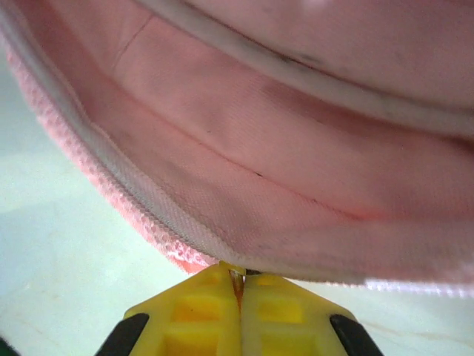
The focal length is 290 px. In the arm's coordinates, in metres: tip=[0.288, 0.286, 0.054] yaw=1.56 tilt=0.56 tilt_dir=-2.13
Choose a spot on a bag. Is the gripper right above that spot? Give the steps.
Bag: pixel (289, 139)
Spot straight below the gripper: (282, 239)
Offset right in the picture ≈ 0.004 m
Offset up in the picture ≈ 0.044 m
Picture right, in the arm's axes = (cos(yaw), sin(yaw)) = (cos(1.56), sin(1.56)) = (0.011, 1.000)
Picture up, in the arm's axes = (-sin(yaw), cos(yaw)) = (-1.000, 0.011)
Move = offset right × picture right + offset up × picture up = 0.004 × (0.011, 1.000) + 0.044 × (-1.000, 0.011) = (-0.044, 0.004) m
New position = tip + move = (0.288, 0.286) + (-0.044, 0.004) = (0.244, 0.290) m
Distance to move = √((-0.044)² + 0.004²) = 0.044 m
Lined up (within 0.02 m)? 0.044 ≥ 0.02, so no
